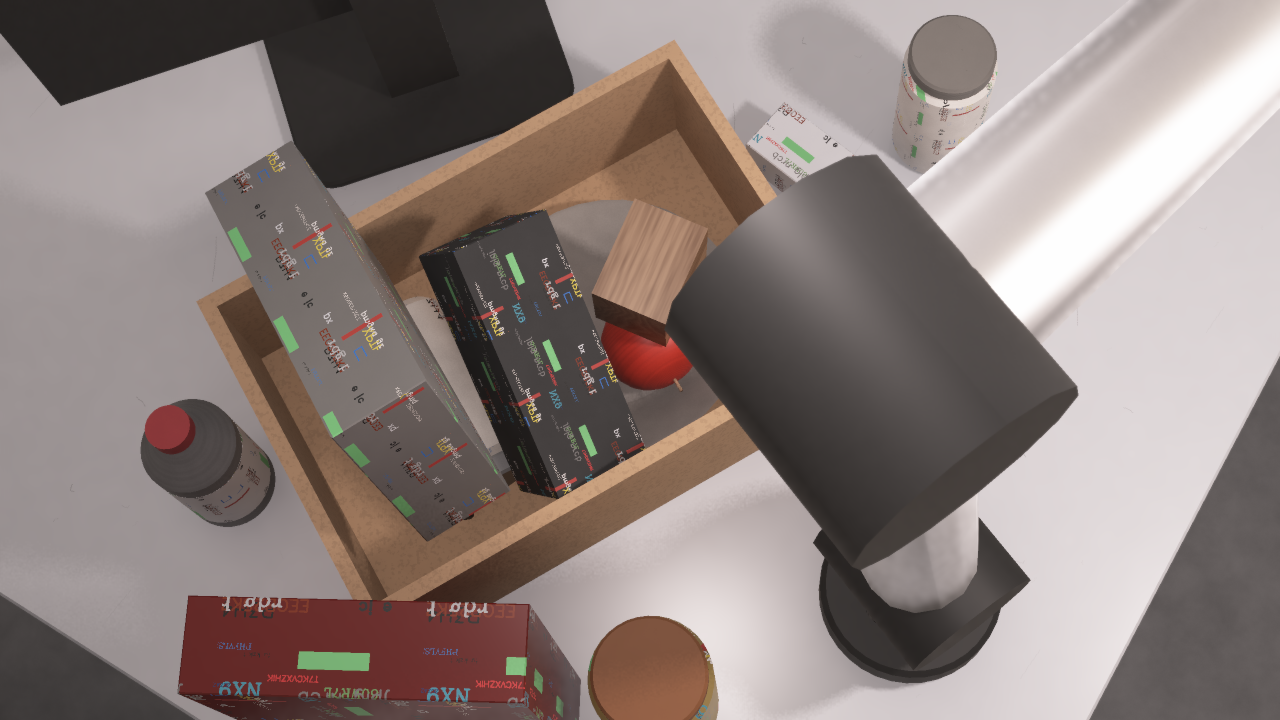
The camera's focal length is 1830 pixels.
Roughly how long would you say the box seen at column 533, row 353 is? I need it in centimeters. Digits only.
18.1
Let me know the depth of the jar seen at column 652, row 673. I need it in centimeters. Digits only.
113.8
